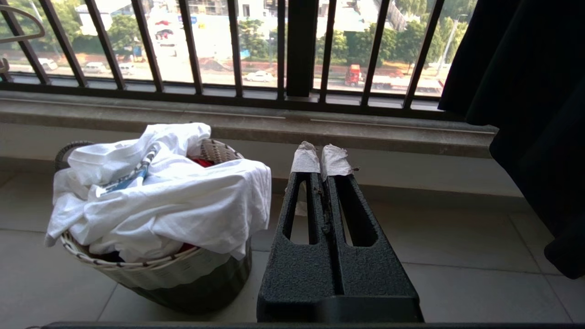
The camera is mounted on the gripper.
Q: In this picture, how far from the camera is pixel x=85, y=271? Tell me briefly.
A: From the viewpoint of this photo, pixel x=85, y=271 is 839 millimeters away.
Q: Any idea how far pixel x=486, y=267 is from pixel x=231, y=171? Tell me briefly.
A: A straight line from pixel x=486, y=267 to pixel x=231, y=171 would be 812 millimeters long.
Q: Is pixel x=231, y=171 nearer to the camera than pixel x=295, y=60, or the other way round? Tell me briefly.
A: Depth-wise, of pixel x=295, y=60 and pixel x=231, y=171, the nearer is pixel x=231, y=171.
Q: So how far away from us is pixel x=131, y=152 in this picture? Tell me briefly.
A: Relative to the camera, pixel x=131, y=152 sits at a depth of 666 millimeters.
